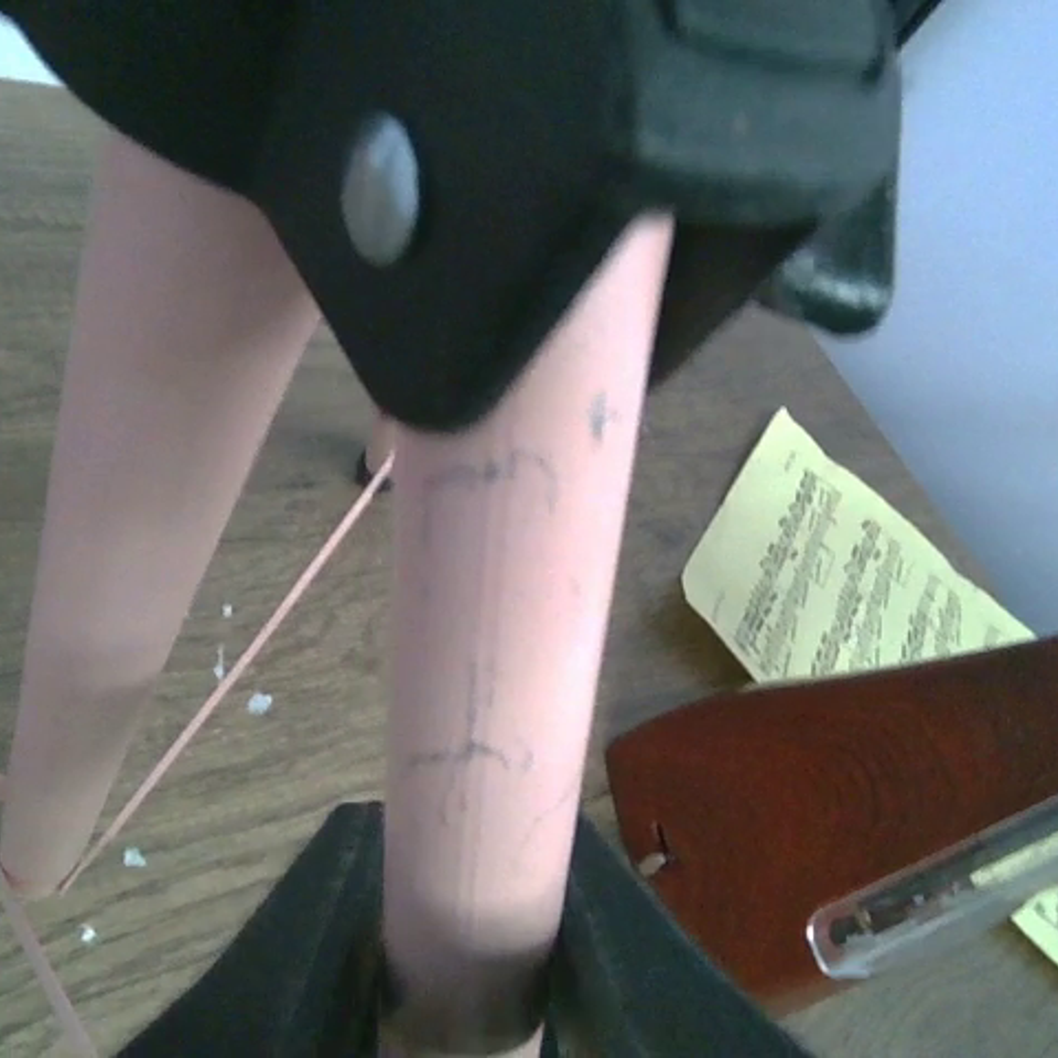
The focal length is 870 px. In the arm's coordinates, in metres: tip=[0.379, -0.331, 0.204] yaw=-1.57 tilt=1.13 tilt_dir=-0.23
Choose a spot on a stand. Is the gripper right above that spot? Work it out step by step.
Stand: pixel (501, 728)
Going straight down, the gripper lands at: (149, 1044)
Error right in the image ≈ -0.015 m, ignoring height (the point only appears right of the landing spot because of the viewpoint)
Error up in the image ≈ -0.003 m
Image right, in the arm's axes = (cos(yaw), sin(yaw)) = (cos(-1.57), sin(-1.57)) = (0.001, -1.000)
Image up, in the arm's axes = (-sin(yaw), cos(yaw)) = (1.000, 0.001)
Move = error right × image right + error up × image up = -0.015 × (0.001, -1.000) + (-0.003) × (1.000, 0.001) = (-0.003, 0.015) m
New position = tip + move = (0.379, -0.331) + (-0.003, 0.015) = (0.376, -0.316) m
Distance to move = √((-0.003)² + 0.015²) = 0.015 m
Lined up (within 0.02 m)? 0.015 < 0.02, so yes
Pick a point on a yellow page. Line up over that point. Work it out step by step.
Yellow page: pixel (838, 585)
Going straight down, the gripper lands at: (149, 1044)
Error right in the image ≈ 0.322 m
Error up in the image ≈ 0.235 m
Image right, in the arm's axes = (cos(yaw), sin(yaw)) = (cos(-1.57), sin(-1.57)) = (0.001, -1.000)
Image up, in the arm's axes = (-sin(yaw), cos(yaw)) = (1.000, 0.001)
Move = error right × image right + error up × image up = 0.322 × (0.001, -1.000) + 0.235 × (1.000, 0.001) = (0.235, -0.322) m
New position = tip + move = (0.379, -0.331) + (0.235, -0.322) = (0.614, -0.653) m
Distance to move = √(0.235² + (-0.322)²) = 0.399 m
Lined up already (within 0.02 m)? 0.399 ≥ 0.02, so no
